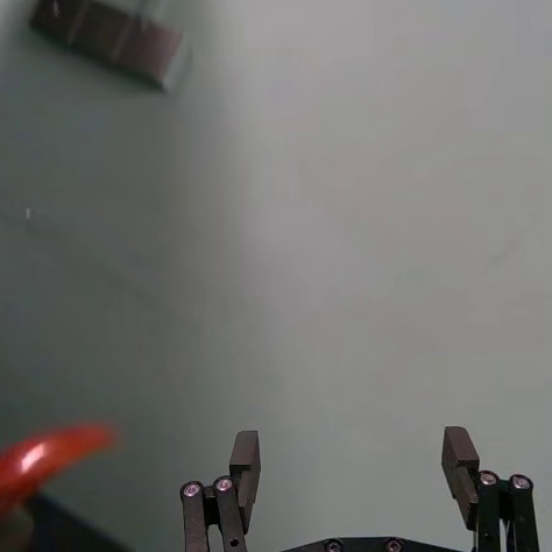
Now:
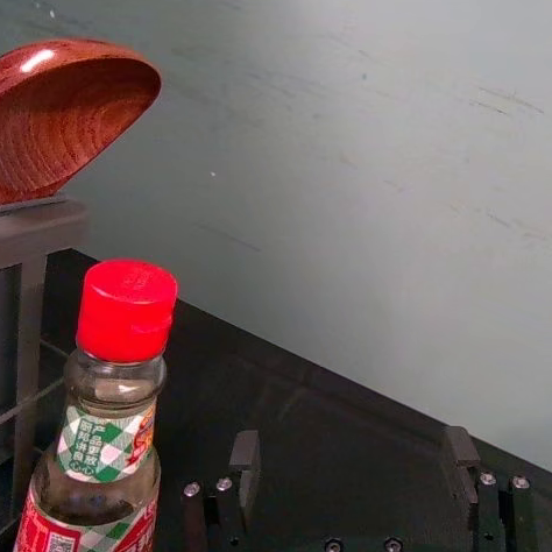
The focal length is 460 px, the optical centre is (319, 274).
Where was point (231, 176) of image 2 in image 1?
[160, 376]
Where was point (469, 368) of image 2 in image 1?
out of view
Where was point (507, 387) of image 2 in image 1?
out of view
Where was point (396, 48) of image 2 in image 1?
[319, 292]
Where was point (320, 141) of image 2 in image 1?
[248, 357]
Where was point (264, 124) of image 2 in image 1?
[199, 335]
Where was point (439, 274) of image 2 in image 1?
[346, 491]
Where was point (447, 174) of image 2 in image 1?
[357, 399]
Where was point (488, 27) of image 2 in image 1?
[392, 288]
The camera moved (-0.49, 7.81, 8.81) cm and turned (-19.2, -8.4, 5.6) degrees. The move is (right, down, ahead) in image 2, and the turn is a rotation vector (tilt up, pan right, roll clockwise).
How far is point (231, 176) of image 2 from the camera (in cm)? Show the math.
In image 1: (160, 376)
Lens distortion: small
Corrected for the turn = (160, 376) rotated by (19.2, 8.4, -5.6) degrees = (238, 230)
Parallax in y = 230 - 176 = 54 px
Pixels from centre = 230 - 274 = -44 px
Depth = (focal length * move down - pixels from centre * move ahead) / parallax = (460 * 7.81 - (-44) * 8.81) / 54 = (3592.6 - (-387.64)) / 54 = 3980.24 / 54 = 73.7 cm
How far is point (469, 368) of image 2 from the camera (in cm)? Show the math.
In image 1: out of view, so can't triangulate
Depth ~ 72.5 cm
